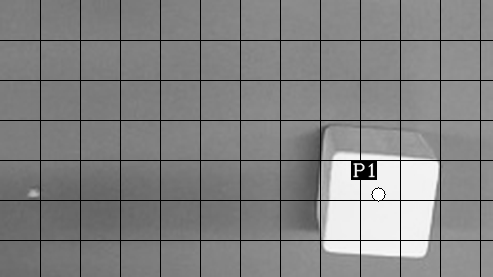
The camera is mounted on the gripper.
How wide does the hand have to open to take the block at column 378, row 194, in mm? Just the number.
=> 56
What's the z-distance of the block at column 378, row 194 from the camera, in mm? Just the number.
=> 380
